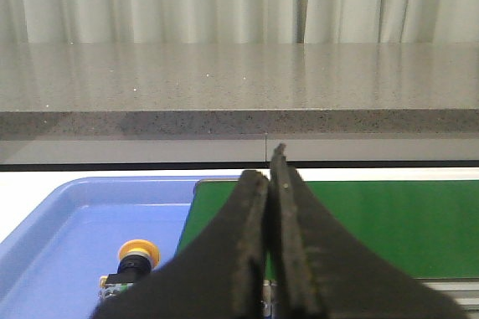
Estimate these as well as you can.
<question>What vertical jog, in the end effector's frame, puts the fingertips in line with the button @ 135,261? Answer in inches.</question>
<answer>down by 8</answer>
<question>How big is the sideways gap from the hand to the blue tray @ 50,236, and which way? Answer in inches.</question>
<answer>left by 9</answer>
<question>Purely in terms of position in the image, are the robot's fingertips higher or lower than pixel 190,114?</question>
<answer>lower</answer>
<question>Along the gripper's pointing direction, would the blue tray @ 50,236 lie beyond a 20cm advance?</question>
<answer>yes</answer>
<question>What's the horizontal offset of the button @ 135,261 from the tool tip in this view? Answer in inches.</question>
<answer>left by 5</answer>
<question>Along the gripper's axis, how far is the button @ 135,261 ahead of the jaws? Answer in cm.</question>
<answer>20</answer>
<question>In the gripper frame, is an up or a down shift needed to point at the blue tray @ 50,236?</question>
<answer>down</answer>
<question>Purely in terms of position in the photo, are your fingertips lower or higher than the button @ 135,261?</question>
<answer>higher</answer>
